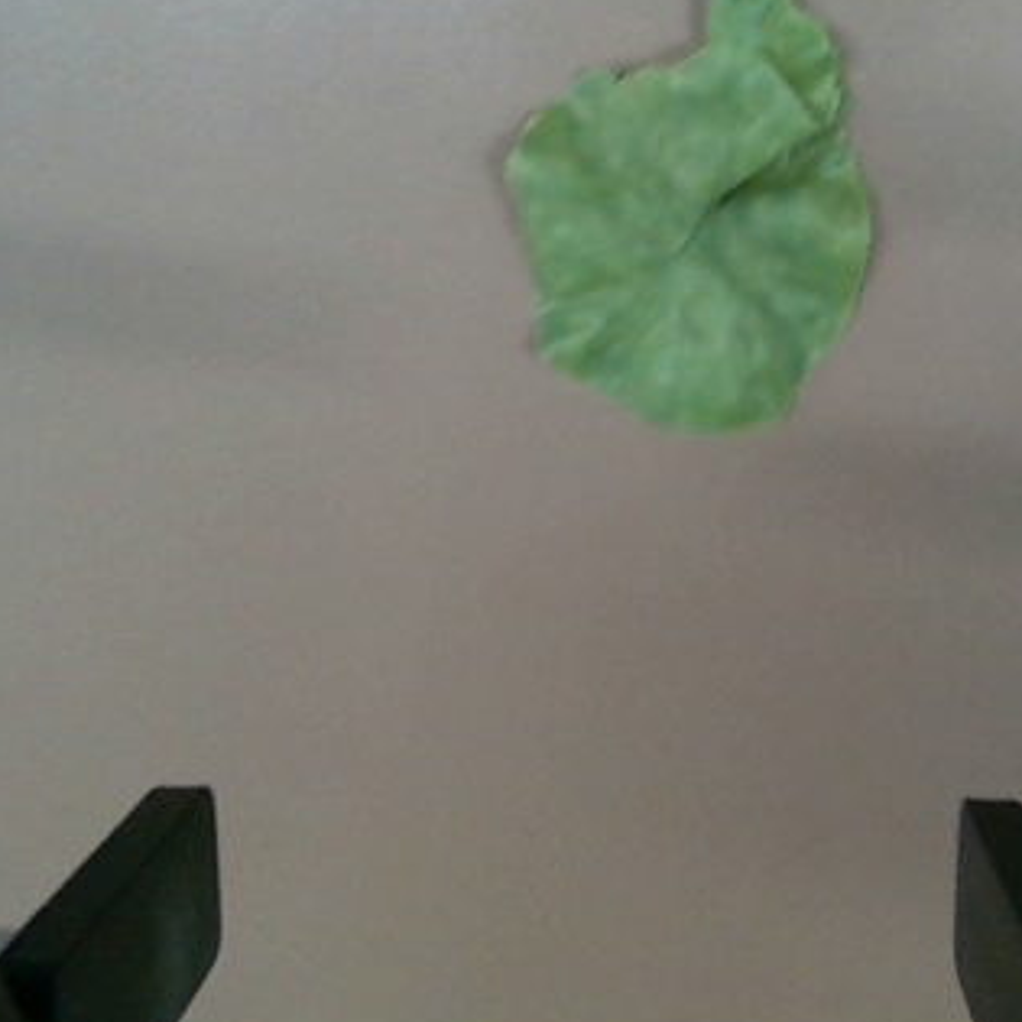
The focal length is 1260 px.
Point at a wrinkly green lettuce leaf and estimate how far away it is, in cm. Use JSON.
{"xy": [692, 199], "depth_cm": 36.5}
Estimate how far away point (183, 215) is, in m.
0.38
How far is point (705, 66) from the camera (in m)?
0.35
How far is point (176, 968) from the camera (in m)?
0.14
